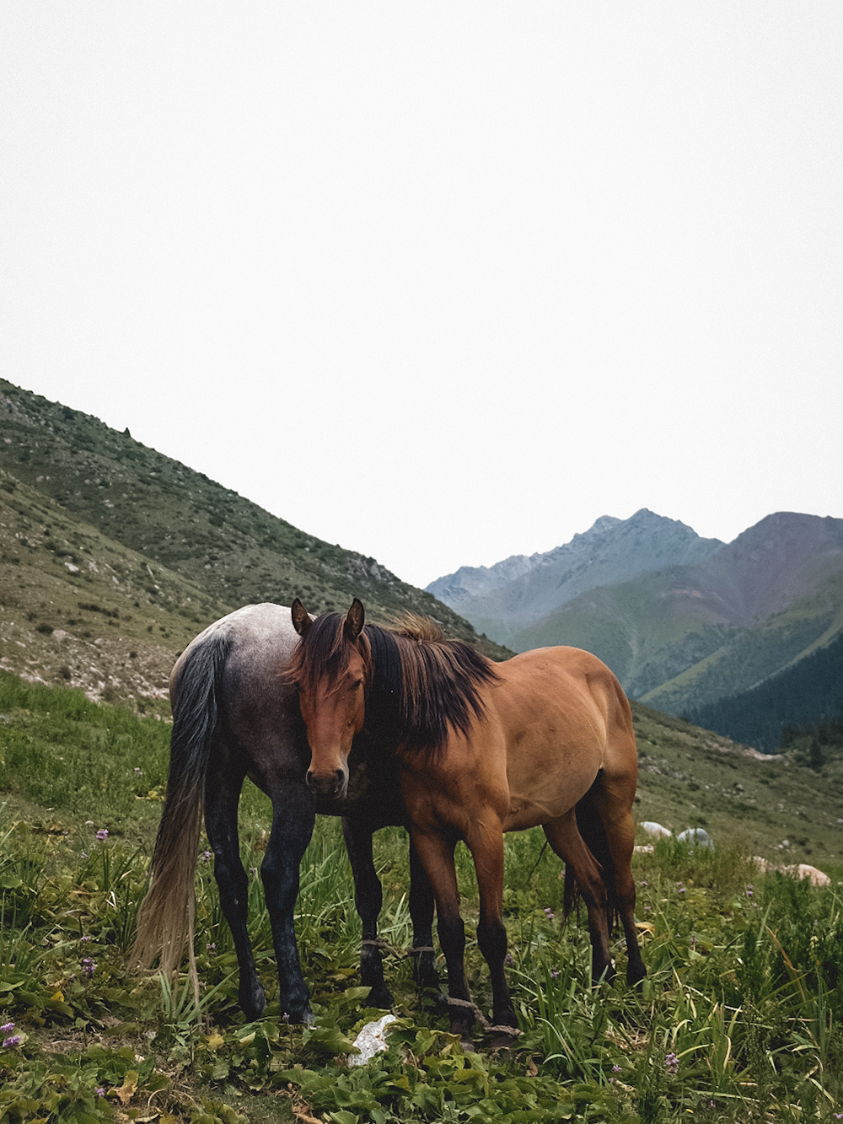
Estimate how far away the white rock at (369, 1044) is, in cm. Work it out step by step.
Opposite edges: (349, 1055), (396, 1020)
True size ≈ 30.1 cm
Size in pixels = √((396 - 349)² + (1055 - 1020)²) = 59 px
Focal length ≈ 690 px
Depth = focal length × true size / size in pixels = 690 × 30.1 / 59 = 352.0 cm
